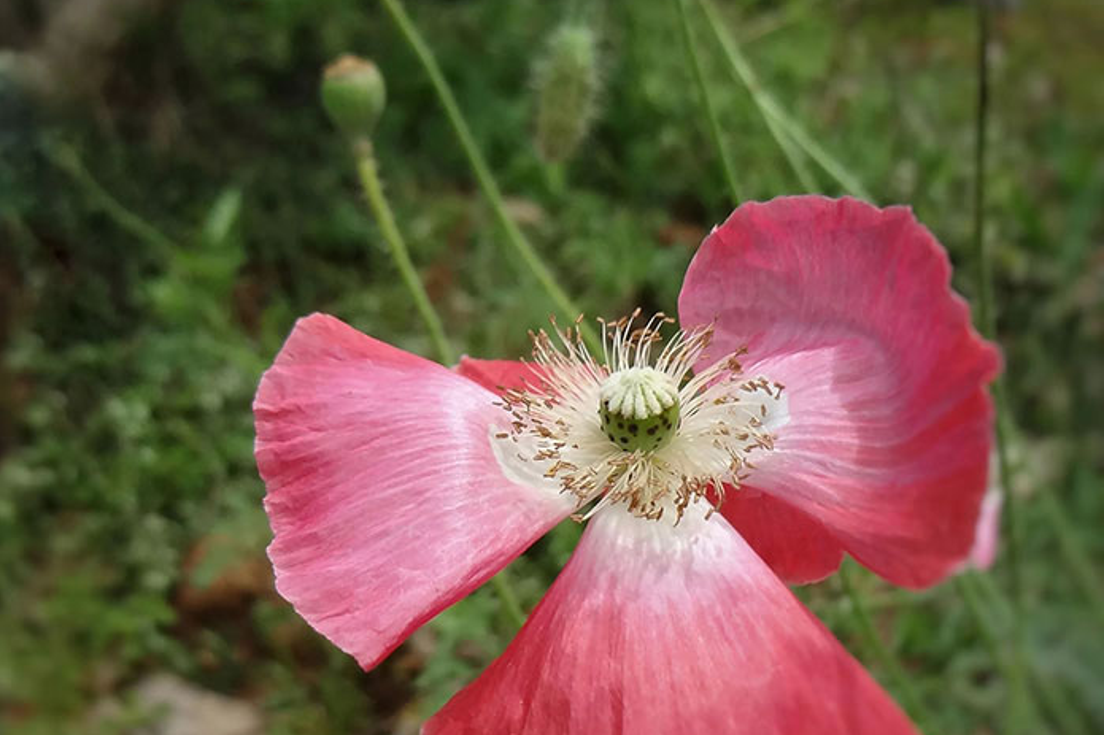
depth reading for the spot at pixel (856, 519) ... 16.1 centimetres
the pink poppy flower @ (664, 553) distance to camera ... 17.0 centimetres
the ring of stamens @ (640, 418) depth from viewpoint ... 16.8 centimetres
